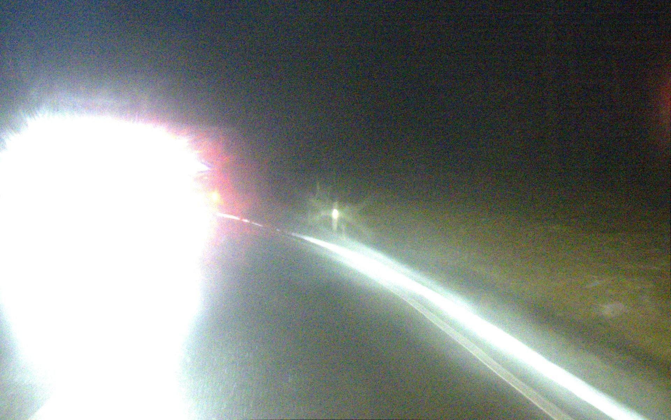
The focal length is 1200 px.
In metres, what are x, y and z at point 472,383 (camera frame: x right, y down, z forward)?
(1.16, 1.47, 9.97)

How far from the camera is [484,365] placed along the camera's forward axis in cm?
1108

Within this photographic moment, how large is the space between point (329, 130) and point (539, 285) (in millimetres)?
39450

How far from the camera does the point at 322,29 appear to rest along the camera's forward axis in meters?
44.0

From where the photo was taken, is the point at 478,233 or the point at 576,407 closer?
the point at 576,407

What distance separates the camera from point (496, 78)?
3170 centimetres

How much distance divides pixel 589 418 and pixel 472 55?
25.8 meters

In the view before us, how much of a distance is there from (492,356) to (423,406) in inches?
111

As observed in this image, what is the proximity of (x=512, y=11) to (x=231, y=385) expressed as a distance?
2332 cm

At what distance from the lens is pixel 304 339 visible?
12460 millimetres

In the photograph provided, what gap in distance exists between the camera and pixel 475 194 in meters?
30.1

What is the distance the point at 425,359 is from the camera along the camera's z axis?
11.5 m

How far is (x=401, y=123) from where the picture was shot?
4480 centimetres

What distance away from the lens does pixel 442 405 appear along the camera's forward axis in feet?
29.3

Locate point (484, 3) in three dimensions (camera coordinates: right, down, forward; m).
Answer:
(3.98, -5.29, 31.60)

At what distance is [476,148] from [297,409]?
24.7 m

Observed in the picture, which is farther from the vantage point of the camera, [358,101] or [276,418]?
[358,101]

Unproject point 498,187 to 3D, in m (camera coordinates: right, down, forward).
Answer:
(4.28, -0.47, 30.96)

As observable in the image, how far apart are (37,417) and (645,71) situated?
6.48m

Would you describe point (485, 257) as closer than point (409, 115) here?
Yes

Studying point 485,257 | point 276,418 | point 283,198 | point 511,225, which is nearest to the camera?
point 276,418

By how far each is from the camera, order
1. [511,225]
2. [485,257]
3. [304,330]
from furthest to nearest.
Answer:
[511,225] > [485,257] > [304,330]

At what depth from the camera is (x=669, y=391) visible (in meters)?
8.67
